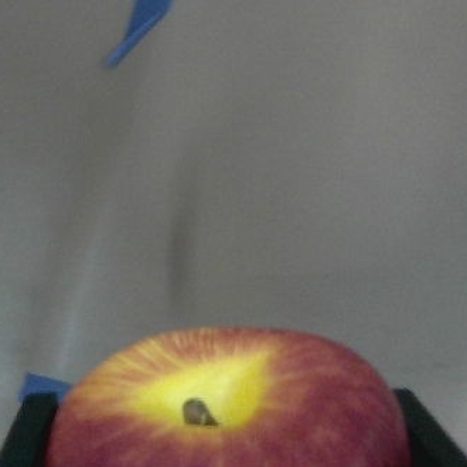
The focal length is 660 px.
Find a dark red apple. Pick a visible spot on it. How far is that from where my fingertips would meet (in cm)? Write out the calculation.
Where the fingertips would meet: at (215, 416), depth ≈ 16.0 cm
Dark red apple: at (200, 423), depth ≈ 13.3 cm
Ahead = object depth - fingertip depth = 13.3 - 16.0 = -2.7 cm
Right of the fingertips ≈ -0.5 cm
Down from the fingertips ≈ -0.8 cm
Distance = sqrt(ahead^2 + right^2 + down^2) = sqrt((-2.7)^2 + (-0.5)^2 + (-0.8)^2) = 2.9 cm
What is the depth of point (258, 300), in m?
0.193
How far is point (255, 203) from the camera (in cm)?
18.8
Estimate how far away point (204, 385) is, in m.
0.145
